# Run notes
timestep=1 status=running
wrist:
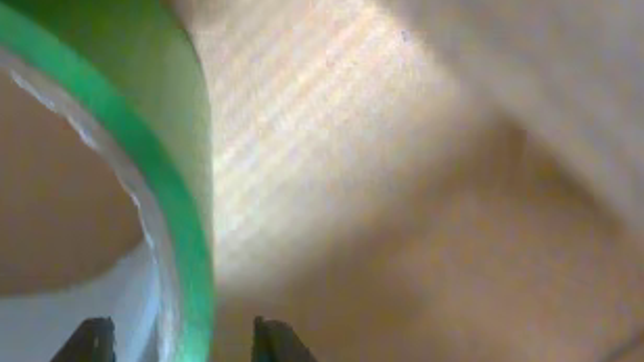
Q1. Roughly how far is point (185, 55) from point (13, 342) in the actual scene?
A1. About 3 inches.

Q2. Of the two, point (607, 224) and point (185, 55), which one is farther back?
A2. Point (607, 224).

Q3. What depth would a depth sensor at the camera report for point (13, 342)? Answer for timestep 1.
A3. About 5 inches.

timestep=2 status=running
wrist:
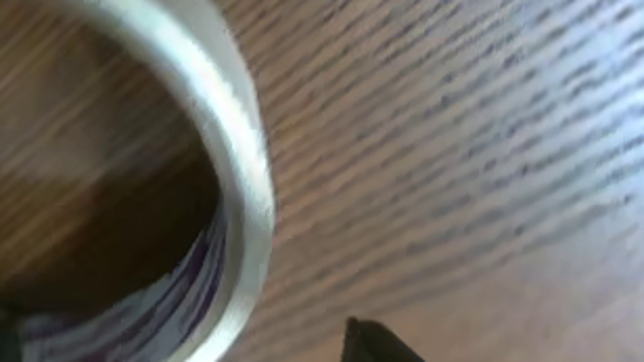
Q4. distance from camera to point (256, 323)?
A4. About 6 inches.

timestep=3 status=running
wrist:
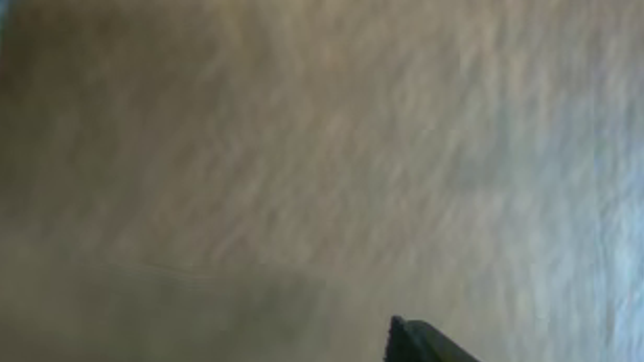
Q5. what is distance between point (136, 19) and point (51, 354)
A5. About 3 inches.

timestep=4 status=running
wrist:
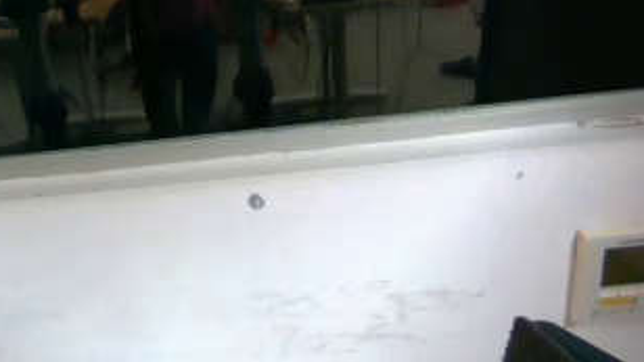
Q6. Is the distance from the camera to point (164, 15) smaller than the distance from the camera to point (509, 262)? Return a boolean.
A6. True

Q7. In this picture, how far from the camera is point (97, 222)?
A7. About 29 inches.

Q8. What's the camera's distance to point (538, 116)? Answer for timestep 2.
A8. About 5 inches.

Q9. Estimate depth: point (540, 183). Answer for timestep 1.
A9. About 6 inches.

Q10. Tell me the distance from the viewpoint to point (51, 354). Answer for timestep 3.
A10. About 5 inches.

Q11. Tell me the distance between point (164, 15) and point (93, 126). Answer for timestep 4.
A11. About 6 inches.

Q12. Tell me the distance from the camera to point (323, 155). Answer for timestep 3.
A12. About 5 inches.

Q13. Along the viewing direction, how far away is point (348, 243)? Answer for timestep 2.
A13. About 5 inches.

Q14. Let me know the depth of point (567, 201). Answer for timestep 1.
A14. About 6 inches.

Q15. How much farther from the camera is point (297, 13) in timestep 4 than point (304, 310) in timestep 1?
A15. 21 inches.

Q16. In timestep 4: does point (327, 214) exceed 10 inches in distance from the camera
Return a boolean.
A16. True

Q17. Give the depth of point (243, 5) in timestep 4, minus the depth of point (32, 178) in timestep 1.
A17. 21 inches.

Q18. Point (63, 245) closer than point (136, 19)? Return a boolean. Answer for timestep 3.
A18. False

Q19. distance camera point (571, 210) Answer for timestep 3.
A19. About 5 inches.

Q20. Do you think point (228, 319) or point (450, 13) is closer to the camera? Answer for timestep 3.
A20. Point (450, 13).

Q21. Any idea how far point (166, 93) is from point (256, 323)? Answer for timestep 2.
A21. About 2 inches.

